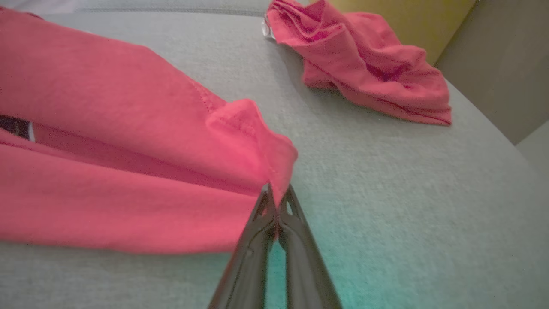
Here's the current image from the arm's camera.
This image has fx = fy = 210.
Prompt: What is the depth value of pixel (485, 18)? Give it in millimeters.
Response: About 417 millimeters

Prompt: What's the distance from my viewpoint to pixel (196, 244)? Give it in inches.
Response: About 4.0 inches

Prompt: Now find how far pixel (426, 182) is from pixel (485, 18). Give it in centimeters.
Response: About 55.1 centimeters

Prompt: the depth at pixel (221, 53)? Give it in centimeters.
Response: About 20.8 centimeters

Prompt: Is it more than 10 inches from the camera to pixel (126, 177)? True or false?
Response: False

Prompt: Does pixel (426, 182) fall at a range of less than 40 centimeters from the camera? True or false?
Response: True

